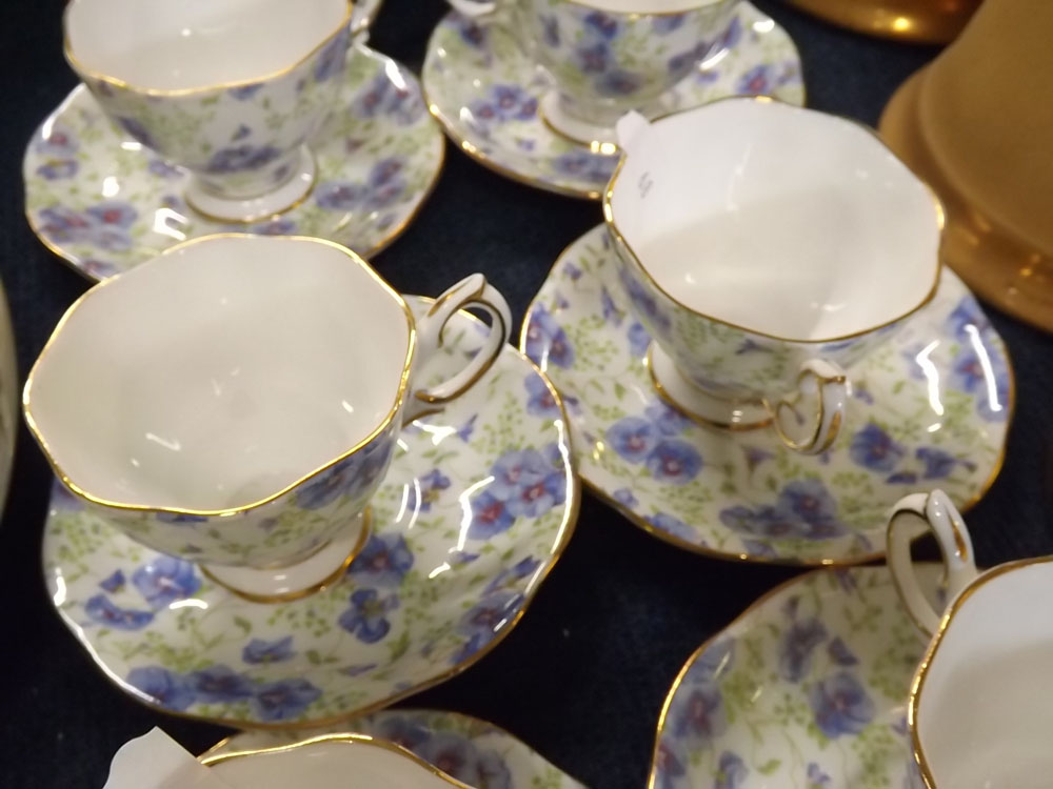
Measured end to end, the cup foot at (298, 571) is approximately 3.6 cm.
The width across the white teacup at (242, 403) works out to 9.3 cm.
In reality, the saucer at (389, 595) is 12.4 cm wide.
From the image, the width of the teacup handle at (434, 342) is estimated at 2.1 cm.
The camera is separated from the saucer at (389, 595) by 35.4 cm.
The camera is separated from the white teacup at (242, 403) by 38.6 cm.
